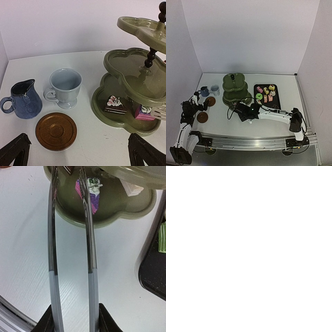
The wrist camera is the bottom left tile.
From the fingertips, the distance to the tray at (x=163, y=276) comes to 24.5 cm.
